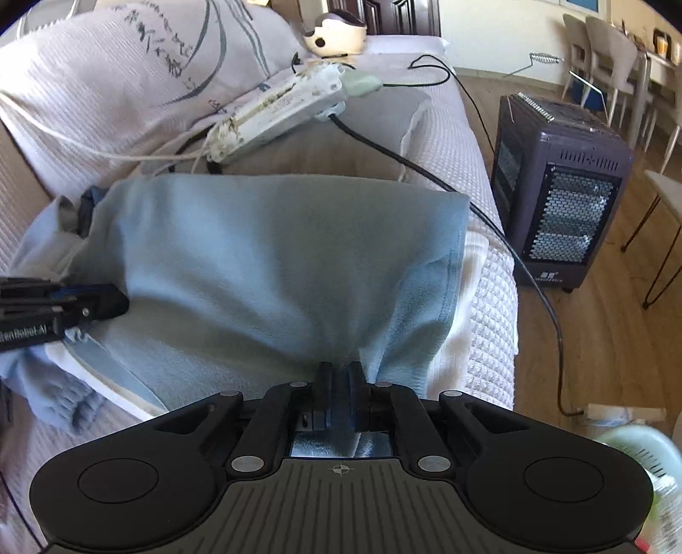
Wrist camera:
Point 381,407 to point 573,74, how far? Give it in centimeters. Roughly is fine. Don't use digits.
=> three hundred nine centimetres
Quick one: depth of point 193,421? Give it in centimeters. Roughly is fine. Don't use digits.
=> seven centimetres
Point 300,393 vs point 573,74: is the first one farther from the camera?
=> no
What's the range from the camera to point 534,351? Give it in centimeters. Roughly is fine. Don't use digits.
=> sixty centimetres
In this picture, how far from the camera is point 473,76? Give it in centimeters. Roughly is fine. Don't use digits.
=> two hundred twenty-three centimetres
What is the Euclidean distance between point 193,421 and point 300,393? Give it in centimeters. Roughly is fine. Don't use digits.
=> three centimetres
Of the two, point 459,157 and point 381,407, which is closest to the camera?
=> point 381,407
